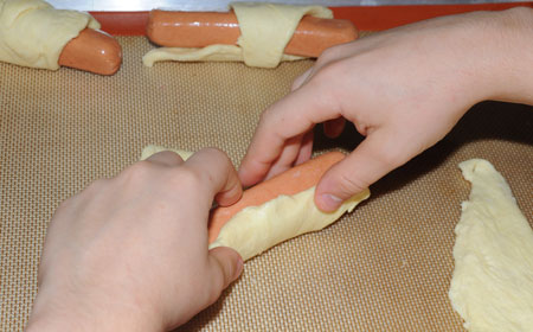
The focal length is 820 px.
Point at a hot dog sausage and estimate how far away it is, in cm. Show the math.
Pixel: (230, 31)
Edge pixels: (147, 26), (355, 36)
Size in pixels = sqrt((355 - 147)^2 + (36 - 26)^2) = 208 px
True size: about 13.6 cm
Depth = focal length * true size / size in pixels = 820 * 13.6 / 208 = 53.6 cm
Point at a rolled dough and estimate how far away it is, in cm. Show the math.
Pixel: (271, 217)
Edge pixels: (141, 158), (366, 198)
Size in pixels = sqrt((366 - 141)^2 + (198 - 158)^2) = 229 px
True size: about 12.9 cm
Depth = focal length * true size / size in pixels = 820 * 12.9 / 229 = 46.2 cm
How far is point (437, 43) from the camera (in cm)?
43.1
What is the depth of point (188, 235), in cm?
38.7
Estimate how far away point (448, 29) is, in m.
0.434
